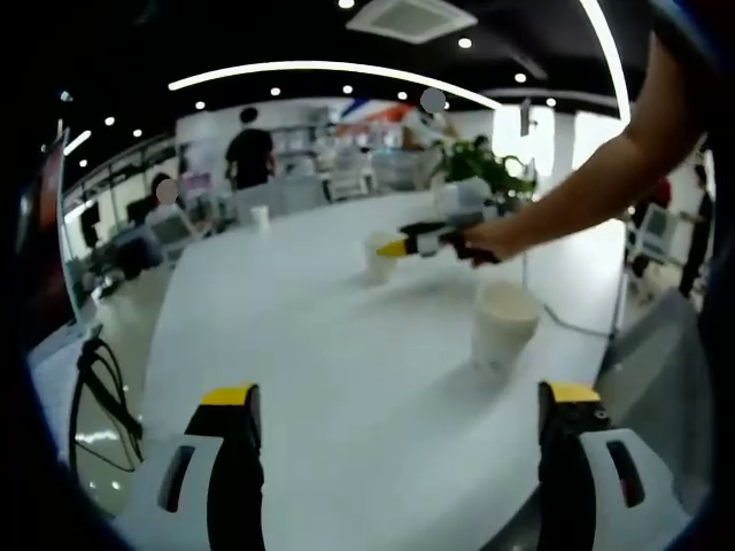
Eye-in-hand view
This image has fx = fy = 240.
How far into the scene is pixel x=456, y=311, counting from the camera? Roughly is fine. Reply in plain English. About 41 centimeters from the camera.
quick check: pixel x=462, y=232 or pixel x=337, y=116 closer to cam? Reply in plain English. Pixel x=462, y=232, by the look of it.
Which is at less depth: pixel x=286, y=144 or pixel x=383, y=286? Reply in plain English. It looks like pixel x=383, y=286 is nearer.
